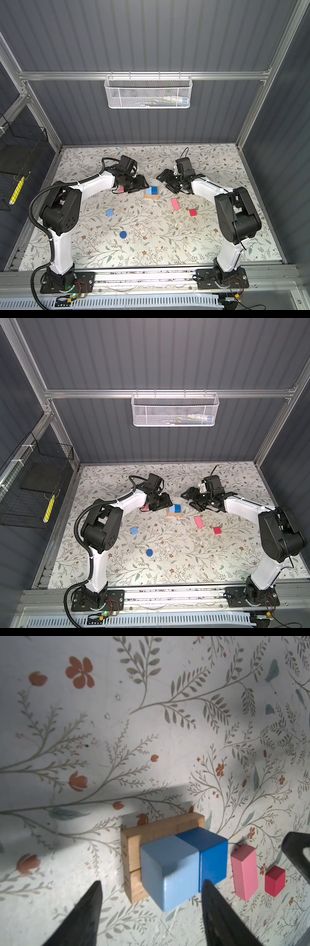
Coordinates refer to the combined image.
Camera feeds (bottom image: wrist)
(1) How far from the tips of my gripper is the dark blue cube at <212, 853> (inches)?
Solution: ~2 inches
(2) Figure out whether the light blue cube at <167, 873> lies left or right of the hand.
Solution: Right
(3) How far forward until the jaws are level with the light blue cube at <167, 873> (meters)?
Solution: ~0.01 meters
